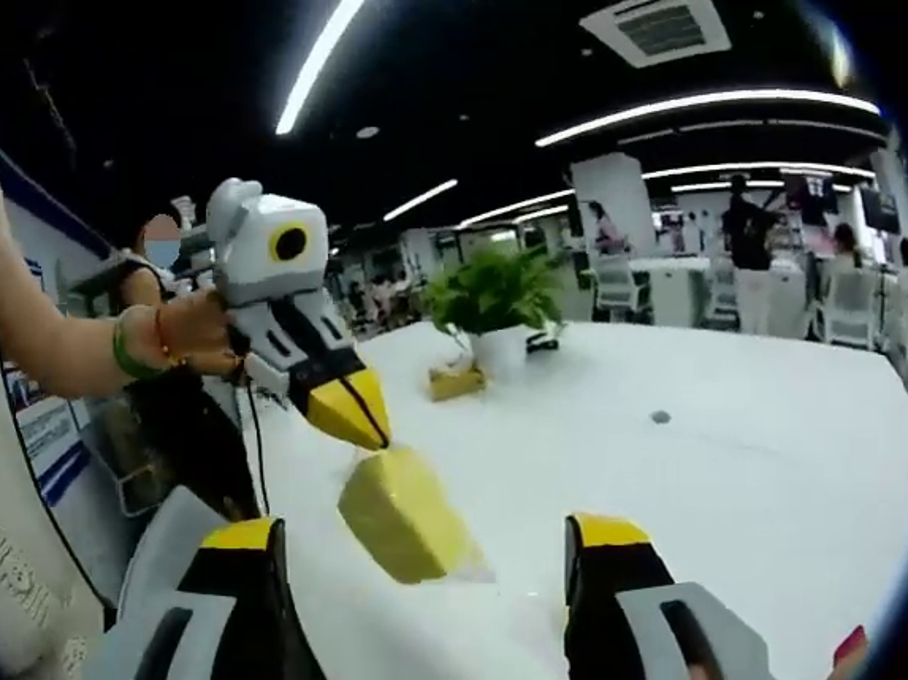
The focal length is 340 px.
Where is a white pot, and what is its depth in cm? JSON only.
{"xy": [501, 349], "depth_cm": 79.7}
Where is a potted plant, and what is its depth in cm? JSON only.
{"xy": [501, 294], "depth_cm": 75.0}
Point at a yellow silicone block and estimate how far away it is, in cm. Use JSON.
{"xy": [395, 508], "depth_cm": 18.0}
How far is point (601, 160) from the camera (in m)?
3.98
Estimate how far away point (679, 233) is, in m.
3.83
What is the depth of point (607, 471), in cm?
40.2
